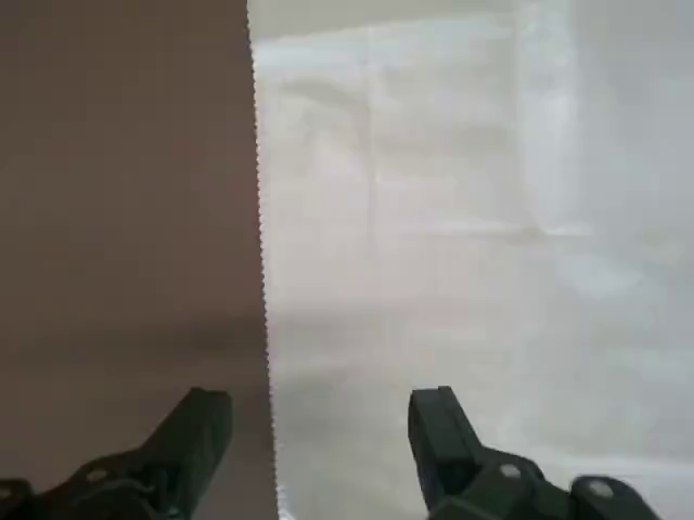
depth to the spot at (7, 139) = 0.282 m
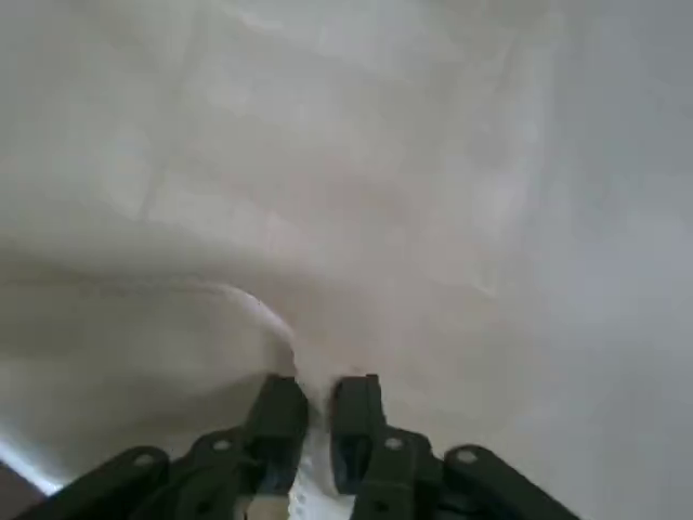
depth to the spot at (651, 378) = 0.255 m
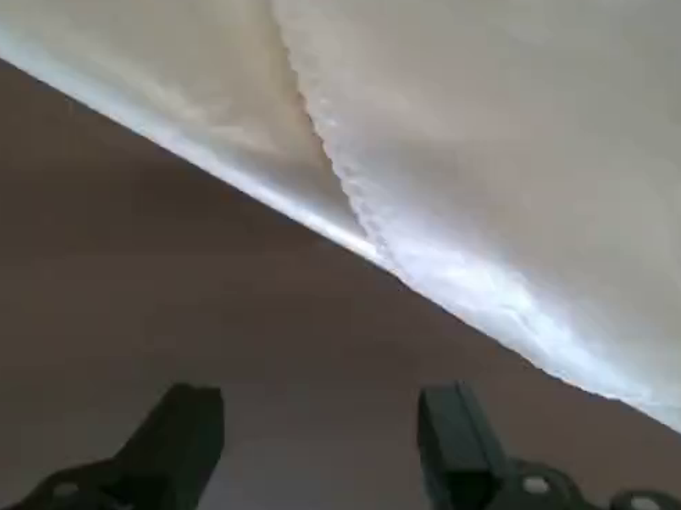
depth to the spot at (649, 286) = 0.210 m
